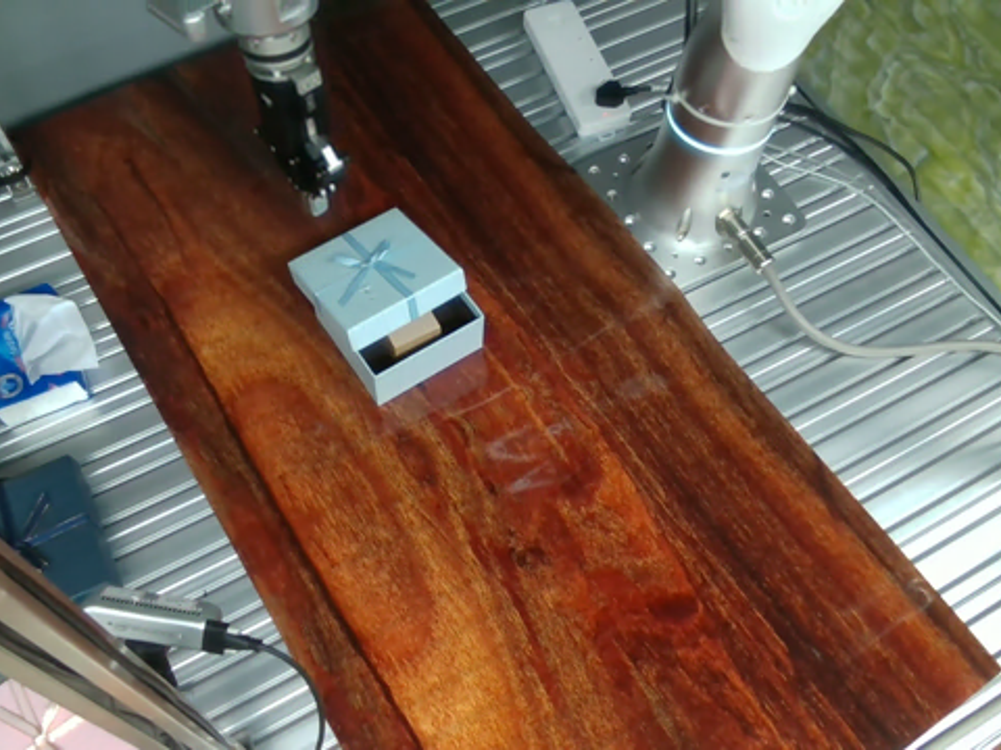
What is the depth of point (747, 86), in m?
0.985
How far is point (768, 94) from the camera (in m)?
1.000
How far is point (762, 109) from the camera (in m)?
1.019
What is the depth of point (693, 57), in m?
1.005
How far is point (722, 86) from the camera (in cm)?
99.4
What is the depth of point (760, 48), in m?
0.938
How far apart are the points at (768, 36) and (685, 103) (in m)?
0.141
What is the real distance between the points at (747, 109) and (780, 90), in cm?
3.8
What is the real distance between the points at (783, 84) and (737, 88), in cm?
5.0
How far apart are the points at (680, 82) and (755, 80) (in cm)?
9.3
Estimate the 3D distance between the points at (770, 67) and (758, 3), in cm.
9.4
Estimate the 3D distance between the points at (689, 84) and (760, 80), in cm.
8.0
